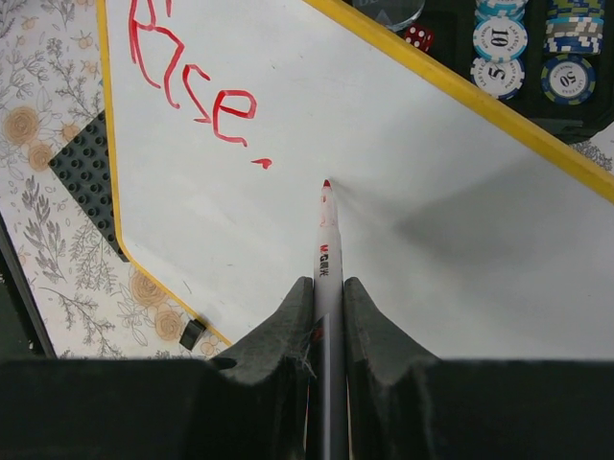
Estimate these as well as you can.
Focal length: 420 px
The distance between the lens and point (417, 208) is 0.17 m.
In this image, the depth of point (596, 103) is roughly 0.29 m.
The range from the camera to point (185, 317) is 0.39 m.
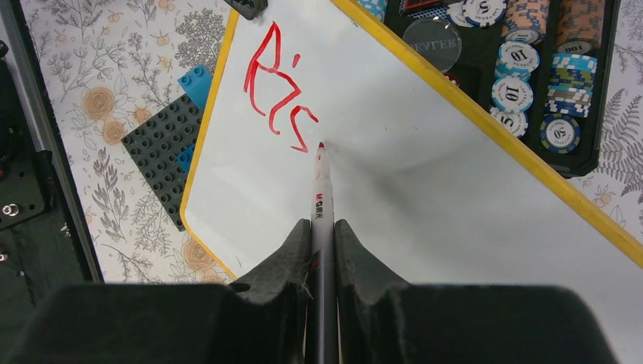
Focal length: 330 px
The distance between the lens and point (110, 189) is 0.38 m.
In this image, the depth of point (49, 262) is roughly 0.37 m.
The range from the camera to point (57, 193) is 0.38 m.
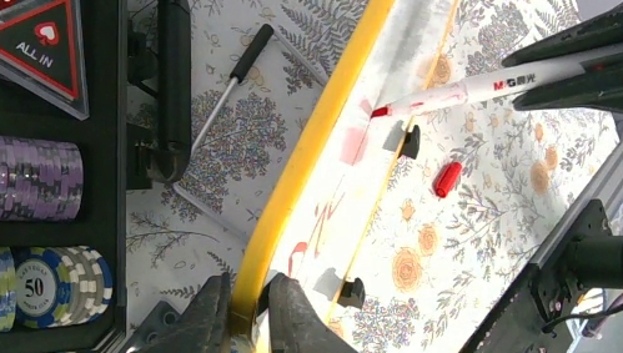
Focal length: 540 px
The distance between the lens and point (285, 142) is 0.42 m.
In this image, the depth of point (156, 36) is roughly 0.34 m.
The range from the camera to point (617, 338) is 0.74 m.
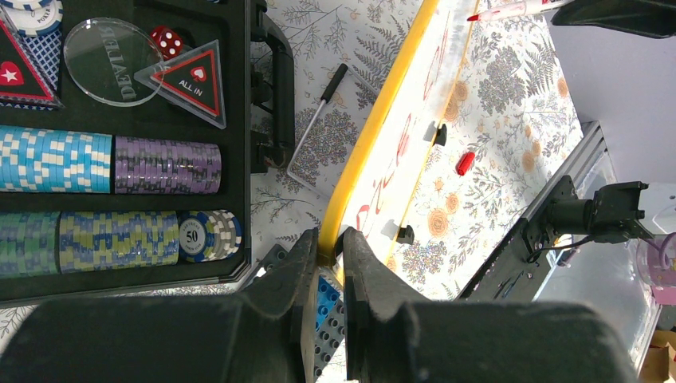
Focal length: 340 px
The distance between the lens and point (58, 22) is 0.22 m.
In this image, the depth of point (478, 312) is roughly 0.03 m.
The range from the camera to point (528, 32) is 0.64 m.
